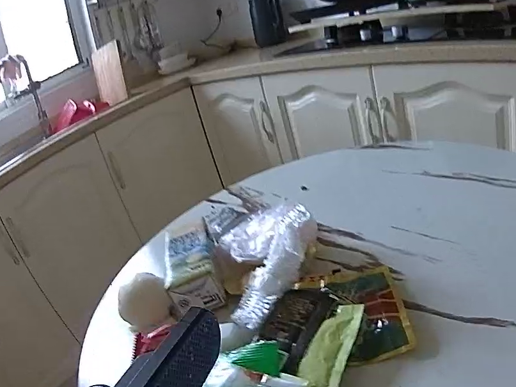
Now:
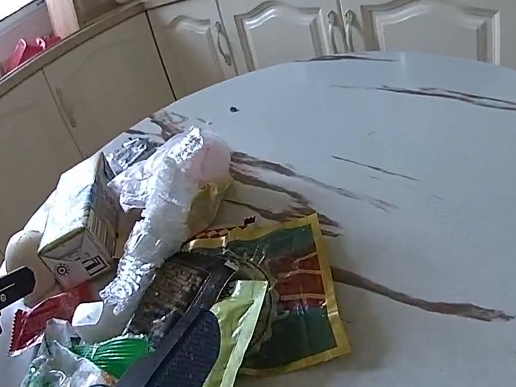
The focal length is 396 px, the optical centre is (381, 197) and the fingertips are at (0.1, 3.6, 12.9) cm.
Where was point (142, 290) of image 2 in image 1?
[268, 313]
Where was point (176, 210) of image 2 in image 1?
[296, 259]
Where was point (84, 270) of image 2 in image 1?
[202, 304]
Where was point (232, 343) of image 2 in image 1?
[340, 342]
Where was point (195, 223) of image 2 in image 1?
[296, 272]
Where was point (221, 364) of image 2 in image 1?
[334, 355]
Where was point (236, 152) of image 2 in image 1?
[317, 222]
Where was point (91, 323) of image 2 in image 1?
[227, 336]
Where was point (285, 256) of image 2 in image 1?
[368, 292]
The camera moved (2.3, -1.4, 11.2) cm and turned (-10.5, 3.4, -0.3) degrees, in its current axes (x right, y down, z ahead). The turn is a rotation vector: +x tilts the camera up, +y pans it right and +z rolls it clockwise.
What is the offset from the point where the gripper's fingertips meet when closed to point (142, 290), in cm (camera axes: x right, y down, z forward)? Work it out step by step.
Same point in image 1: (268, 313)
Lens distortion: too large to triangulate
Depth by eye ~ 17.7 cm
Right of the camera ~ -12.6 cm
Down from the camera ~ 4.9 cm
Offset = (right, down, depth) - fingertips = (-12.6, 4.9, 17.7) - (0.1, 3.6, 12.9) = (-12.7, 1.3, 4.8) cm
Between the fingers? no
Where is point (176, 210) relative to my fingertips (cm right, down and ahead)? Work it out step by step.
Same point in image 1: (296, 259)
Lens distortion: too large to triangulate
Depth by eye ~ 19.3 cm
Right of the camera ~ -11.0 cm
Down from the camera ~ 0.7 cm
Offset = (right, down, depth) - fingertips = (-11.0, 0.7, 19.3) - (0.1, 3.6, 12.9) = (-11.1, -2.9, 6.4) cm
Between the fingers? no
